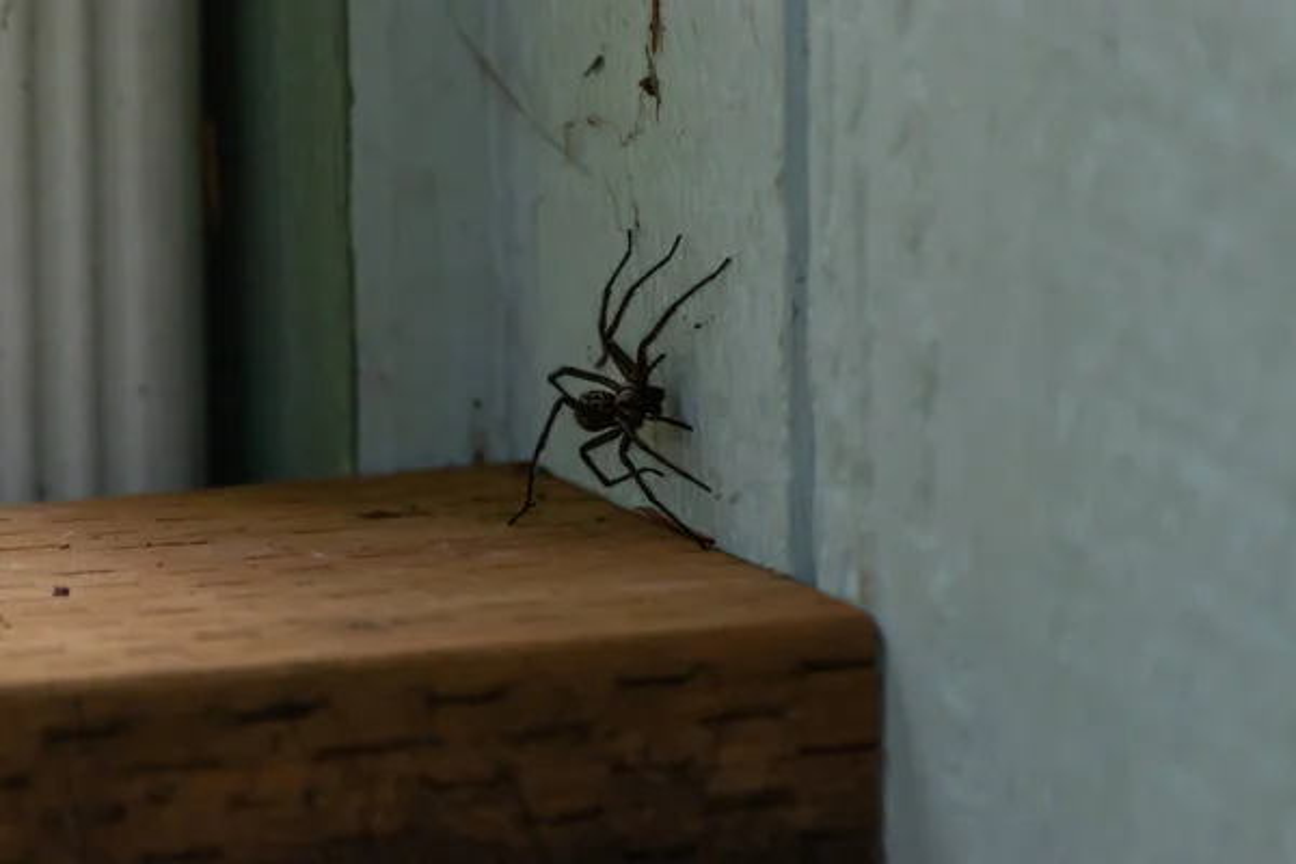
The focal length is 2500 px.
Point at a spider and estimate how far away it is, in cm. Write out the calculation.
Pixel: (623, 396)
Opposite edges: (605, 487), (631, 232)
Span in the image = sqrt((631 - 605)^2 + (487 - 232)^2) = 256 px
Physical span: about 4.4 cm
Distance from the camera = focal length * physical span / span in the image = 2500 * 4.4 / 256 = 43.0 cm
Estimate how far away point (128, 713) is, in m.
0.319
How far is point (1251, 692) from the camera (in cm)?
28.2
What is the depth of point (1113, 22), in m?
0.298
